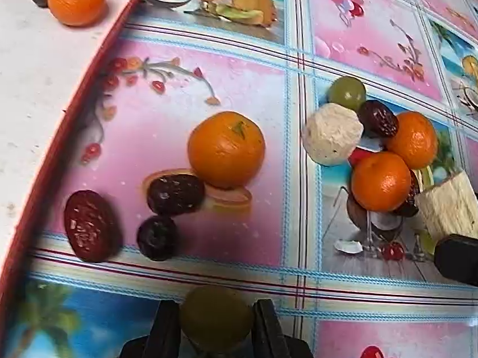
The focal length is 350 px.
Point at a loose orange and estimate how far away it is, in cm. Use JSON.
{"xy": [227, 149], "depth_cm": 15.1}
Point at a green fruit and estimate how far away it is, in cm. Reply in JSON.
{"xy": [348, 93], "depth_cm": 19.1}
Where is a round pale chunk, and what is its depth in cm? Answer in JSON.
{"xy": [331, 133], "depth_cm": 17.6}
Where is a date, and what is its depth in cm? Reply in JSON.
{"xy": [379, 119], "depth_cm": 17.3}
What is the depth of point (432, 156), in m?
0.18
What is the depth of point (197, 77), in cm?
19.3
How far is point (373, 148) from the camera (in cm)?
20.5
